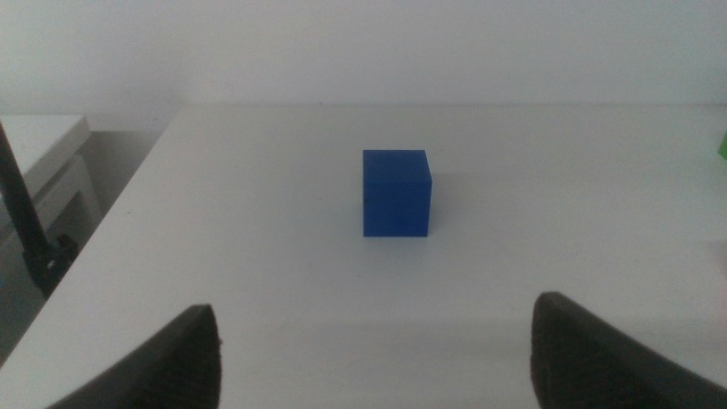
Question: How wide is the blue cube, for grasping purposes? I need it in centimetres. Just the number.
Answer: 5.0

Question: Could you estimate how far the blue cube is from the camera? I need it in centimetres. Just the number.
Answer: 37.2

